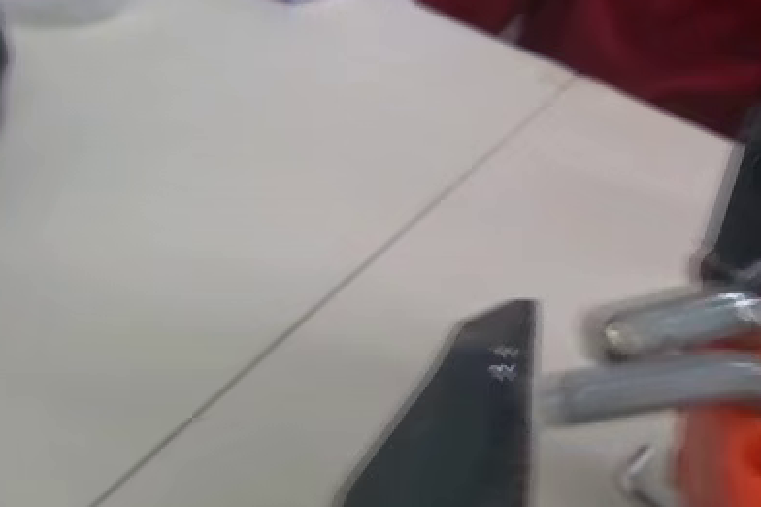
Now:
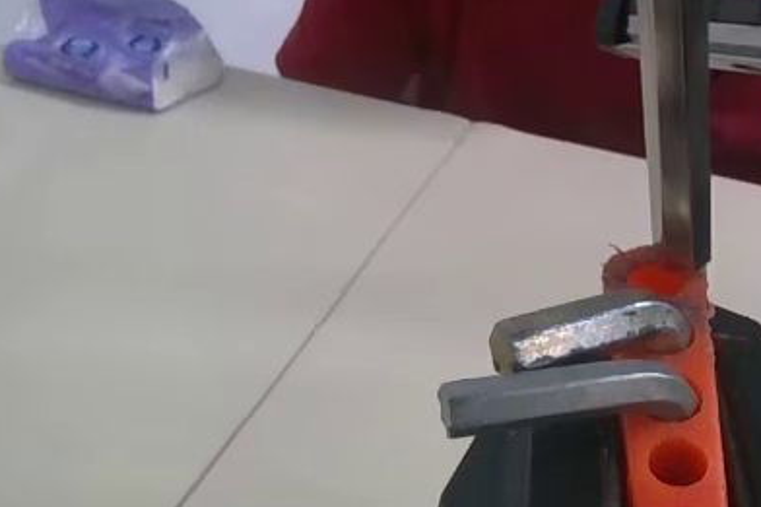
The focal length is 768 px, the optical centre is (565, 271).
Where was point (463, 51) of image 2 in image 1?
[577, 10]
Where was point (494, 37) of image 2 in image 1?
[610, 2]
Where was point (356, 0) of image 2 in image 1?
out of view
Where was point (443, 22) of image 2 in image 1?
out of view
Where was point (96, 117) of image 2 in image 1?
out of view
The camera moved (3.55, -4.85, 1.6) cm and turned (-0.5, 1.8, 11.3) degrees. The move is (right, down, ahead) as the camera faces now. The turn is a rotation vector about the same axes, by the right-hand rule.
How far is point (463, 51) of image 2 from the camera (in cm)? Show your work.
In image 1: (577, 10)
Lens distortion: small
Without the rotation = (577, 10) rotated by (0.5, -1.8, -11.3) degrees = (501, 7)
Parallax in y = 7 - 51 = -44 px
Pixels from centre = 7 - 271 = -264 px
Depth = (focal length · move down - pixels from centre · move ahead) / parallax = (768 · (-4.85) - (-264) · 1.6) / (-44) = (-3724.8 - (-422.4)) / (-44) = -3302.4 / (-44) = 75.1 cm
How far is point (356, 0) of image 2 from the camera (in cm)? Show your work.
In image 1: out of view, so can't triangulate
Depth by eye ≈ 73.8 cm
